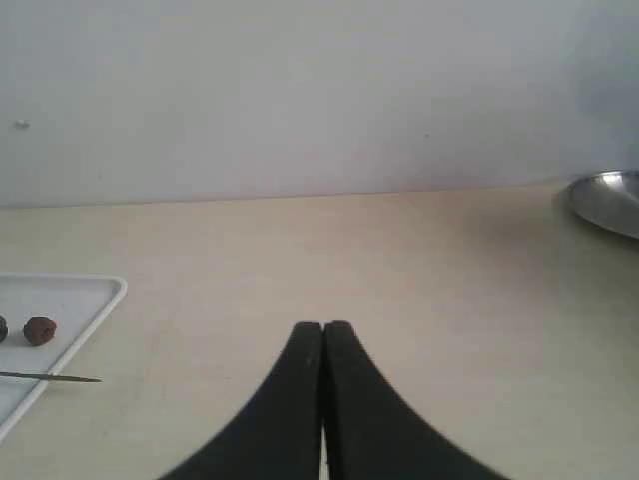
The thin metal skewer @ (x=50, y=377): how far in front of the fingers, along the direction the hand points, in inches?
Around 9.1 inches forward.
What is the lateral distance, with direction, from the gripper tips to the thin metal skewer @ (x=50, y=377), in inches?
8.4 inches to the left or so.
